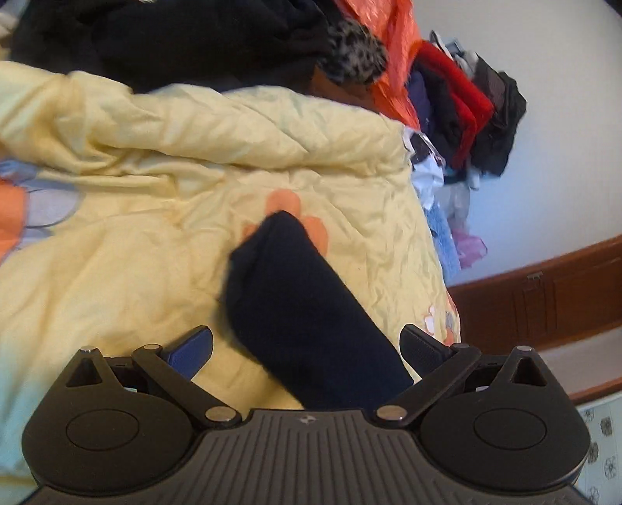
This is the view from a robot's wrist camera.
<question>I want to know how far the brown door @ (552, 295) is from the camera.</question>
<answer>Looks like 170.1 centimetres.</answer>
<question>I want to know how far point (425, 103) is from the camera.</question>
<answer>Looks like 109.7 centimetres.</answer>
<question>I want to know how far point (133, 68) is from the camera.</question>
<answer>Looks like 12.0 centimetres.</answer>
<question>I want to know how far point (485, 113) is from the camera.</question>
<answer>Looks like 105.5 centimetres.</answer>
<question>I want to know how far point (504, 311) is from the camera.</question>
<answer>Looks like 197.7 centimetres.</answer>
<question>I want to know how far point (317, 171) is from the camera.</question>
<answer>Looks like 25.7 centimetres.</answer>
